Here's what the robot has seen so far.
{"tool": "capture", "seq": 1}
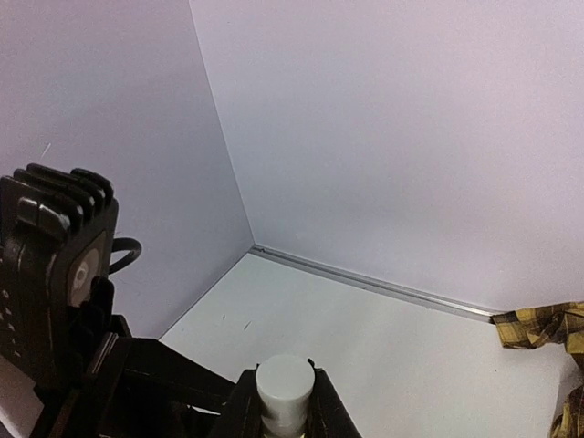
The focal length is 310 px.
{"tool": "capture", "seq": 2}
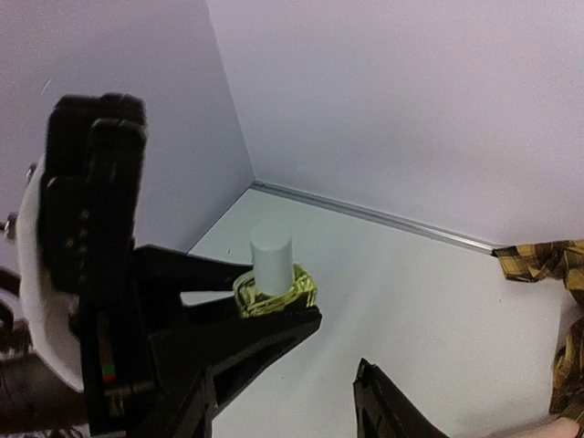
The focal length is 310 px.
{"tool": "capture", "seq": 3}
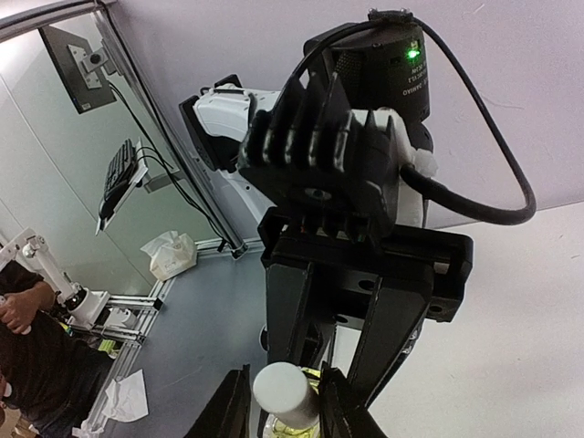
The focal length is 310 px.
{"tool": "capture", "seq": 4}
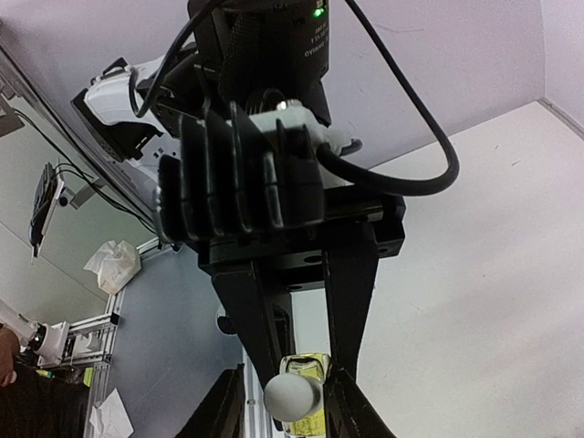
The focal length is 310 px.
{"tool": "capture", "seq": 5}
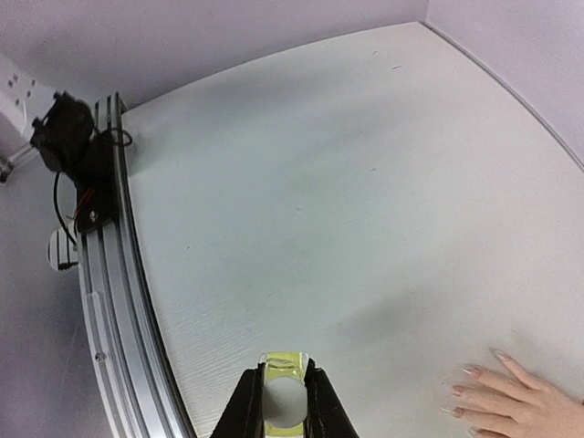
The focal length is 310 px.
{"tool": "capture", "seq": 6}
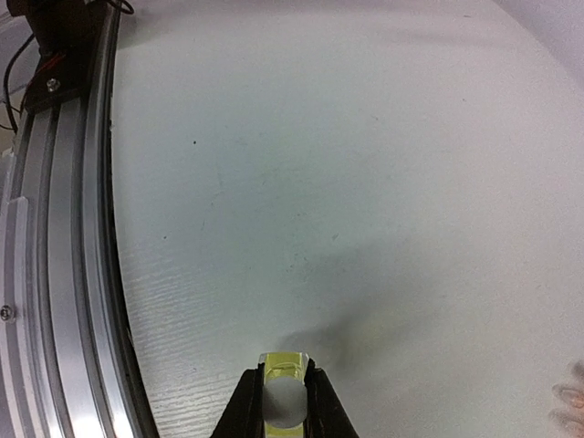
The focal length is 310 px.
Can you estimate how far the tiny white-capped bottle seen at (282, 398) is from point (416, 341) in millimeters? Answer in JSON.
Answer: {"value_mm": 119}
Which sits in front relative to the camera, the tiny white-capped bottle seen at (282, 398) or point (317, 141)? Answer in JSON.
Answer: {"value": "tiny white-capped bottle seen at (282, 398)"}
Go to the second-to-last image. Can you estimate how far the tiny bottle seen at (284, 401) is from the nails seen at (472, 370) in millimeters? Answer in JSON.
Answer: {"value_mm": 274}
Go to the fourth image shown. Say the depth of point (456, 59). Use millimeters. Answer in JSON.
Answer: {"value_mm": 528}
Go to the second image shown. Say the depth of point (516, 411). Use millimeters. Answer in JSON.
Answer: {"value_mm": 321}
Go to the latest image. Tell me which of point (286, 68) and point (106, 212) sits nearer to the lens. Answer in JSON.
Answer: {"value": "point (106, 212)"}
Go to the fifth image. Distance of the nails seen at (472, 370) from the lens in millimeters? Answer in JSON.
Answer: {"value_mm": 255}
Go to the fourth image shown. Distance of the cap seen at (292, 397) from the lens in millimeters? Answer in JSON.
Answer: {"value_mm": 86}
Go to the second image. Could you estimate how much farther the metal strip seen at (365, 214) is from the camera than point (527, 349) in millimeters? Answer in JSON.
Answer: {"value_mm": 308}
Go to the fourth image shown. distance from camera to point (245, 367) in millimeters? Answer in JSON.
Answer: {"value_mm": 506}
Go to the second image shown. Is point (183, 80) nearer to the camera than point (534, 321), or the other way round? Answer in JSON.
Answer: {"value": "point (534, 321)"}
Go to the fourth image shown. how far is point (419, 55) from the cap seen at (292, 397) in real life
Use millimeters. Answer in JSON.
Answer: {"value_mm": 637}
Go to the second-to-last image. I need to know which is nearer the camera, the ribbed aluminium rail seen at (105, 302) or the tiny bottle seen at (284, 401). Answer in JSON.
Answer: {"value": "tiny bottle"}
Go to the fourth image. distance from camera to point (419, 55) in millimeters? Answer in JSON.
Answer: {"value_mm": 525}
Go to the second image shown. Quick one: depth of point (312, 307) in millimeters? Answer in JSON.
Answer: {"value_mm": 139}
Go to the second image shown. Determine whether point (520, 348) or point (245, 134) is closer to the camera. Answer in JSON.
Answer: {"value": "point (520, 348)"}
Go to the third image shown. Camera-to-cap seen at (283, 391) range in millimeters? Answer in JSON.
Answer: {"value_mm": 77}
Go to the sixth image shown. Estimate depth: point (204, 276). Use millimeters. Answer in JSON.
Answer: {"value_mm": 179}
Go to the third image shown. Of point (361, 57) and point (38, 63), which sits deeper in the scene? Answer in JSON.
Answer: {"value": "point (38, 63)"}
